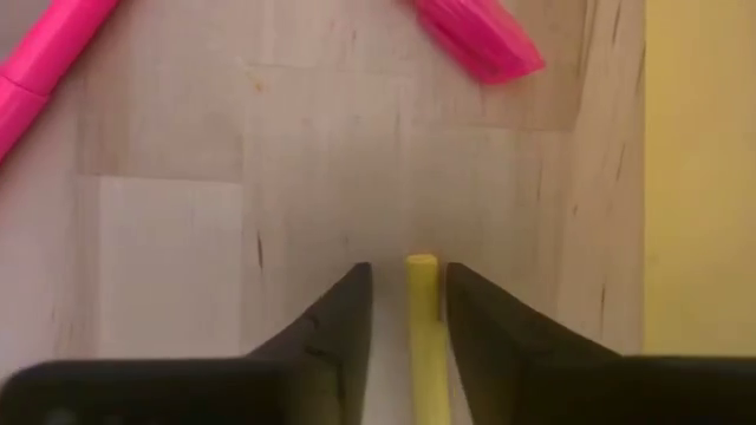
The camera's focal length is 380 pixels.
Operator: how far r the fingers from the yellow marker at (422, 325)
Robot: 1.4 centimetres
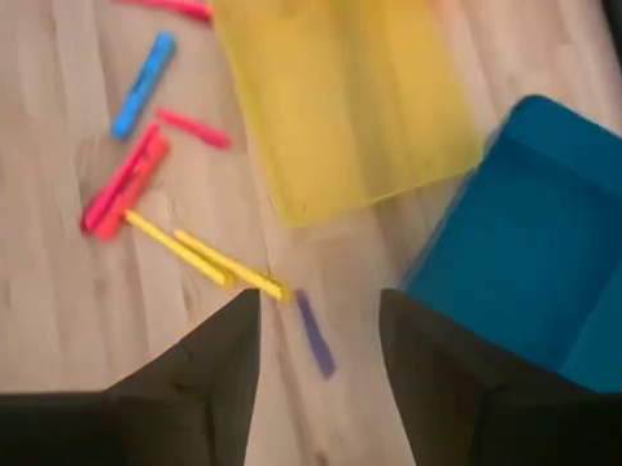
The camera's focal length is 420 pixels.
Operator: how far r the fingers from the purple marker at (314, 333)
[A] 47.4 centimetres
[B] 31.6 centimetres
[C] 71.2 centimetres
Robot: B
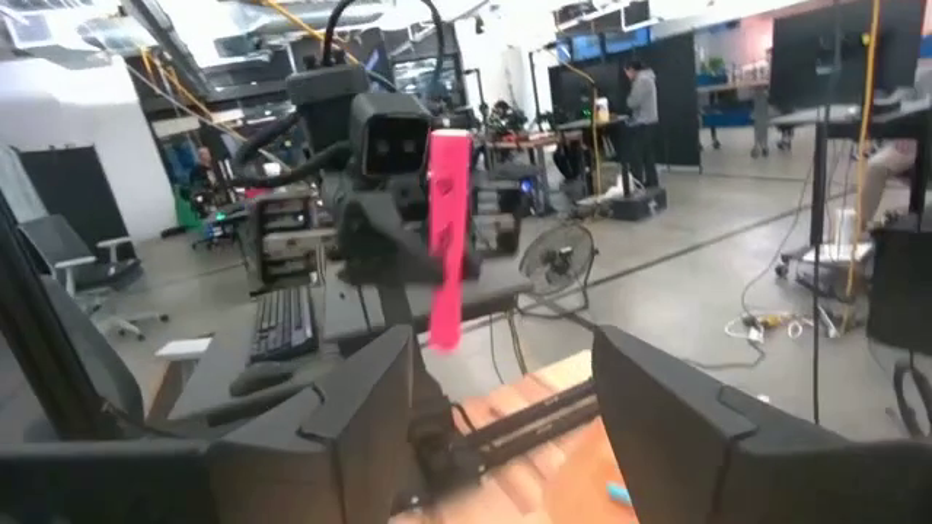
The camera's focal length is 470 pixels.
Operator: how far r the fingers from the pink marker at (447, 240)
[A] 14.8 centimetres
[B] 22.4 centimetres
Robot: A
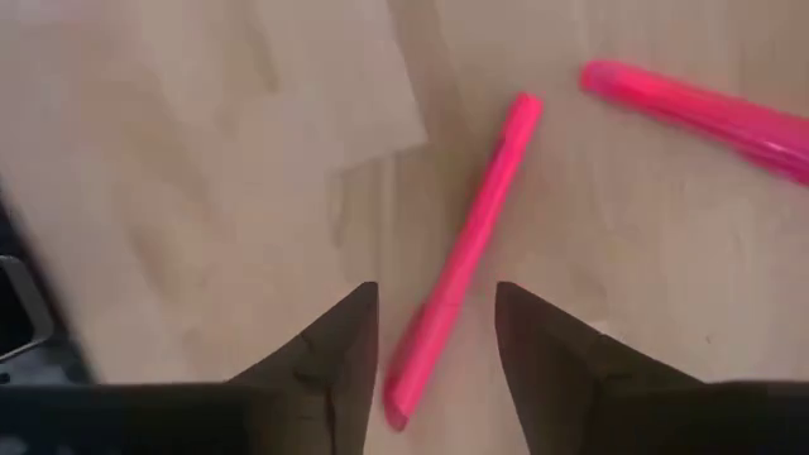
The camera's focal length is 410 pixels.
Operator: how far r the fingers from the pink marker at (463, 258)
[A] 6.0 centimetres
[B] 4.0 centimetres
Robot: B
